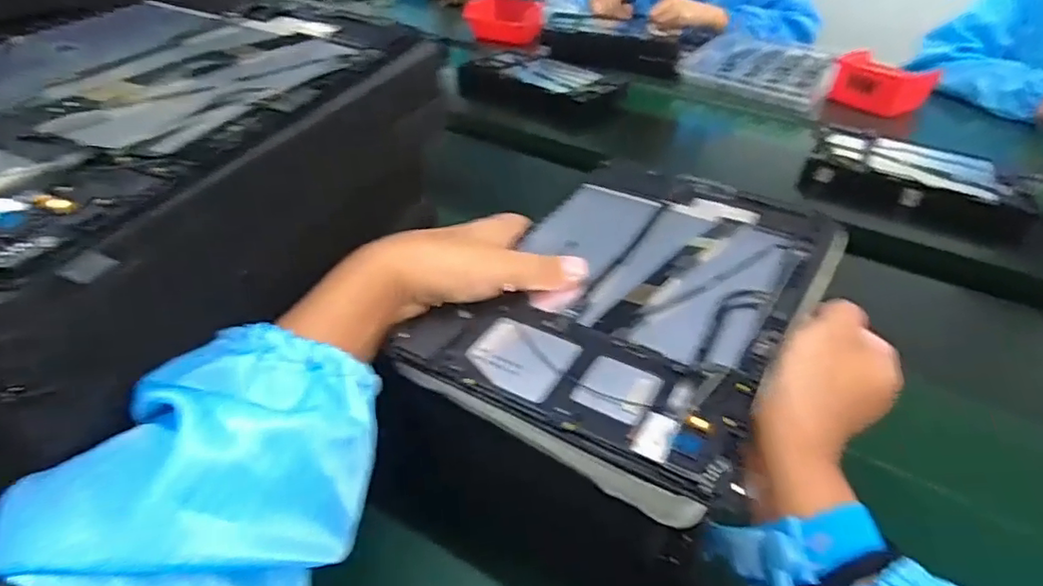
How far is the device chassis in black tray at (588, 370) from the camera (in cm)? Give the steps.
Edge pixels: (400, 326), (714, 506)
Real span ≈ 19.2 cm
Span in the image = sqrt((714 - 400)^2 + (506 - 326)^2) = 362 px
Focal length ≈ 580 px
Depth = focal length * real span / span in the image = 580 * 19.2 / 362 = 30.8 cm
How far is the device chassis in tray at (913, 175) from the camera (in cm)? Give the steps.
Edge pixels: (809, 155), (1037, 205)
Real span ≈ 29.0 cm
Span in the image = sqrt((1037 - 809)^2 + (205 - 155)^2) = 233 px
Depth = focal length * real span / span in the image = 580 * 29.0 / 233 = 72.2 cm
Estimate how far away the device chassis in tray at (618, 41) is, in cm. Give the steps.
Edge pixels: (541, 32), (679, 54)
Real span ≈ 25.4 cm
Span in the image = sqrt((679 - 541)^2 + (54 - 32)^2) = 140 px
Depth = focal length * real span / span in the image = 580 * 25.4 / 140 = 105.2 cm
